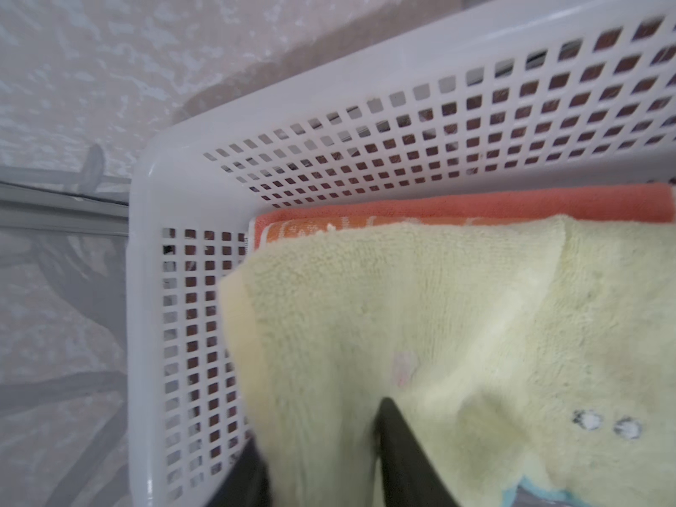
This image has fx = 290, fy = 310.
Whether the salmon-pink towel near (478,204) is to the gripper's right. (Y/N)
Y
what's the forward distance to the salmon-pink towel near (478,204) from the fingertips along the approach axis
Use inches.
about 4.2 inches
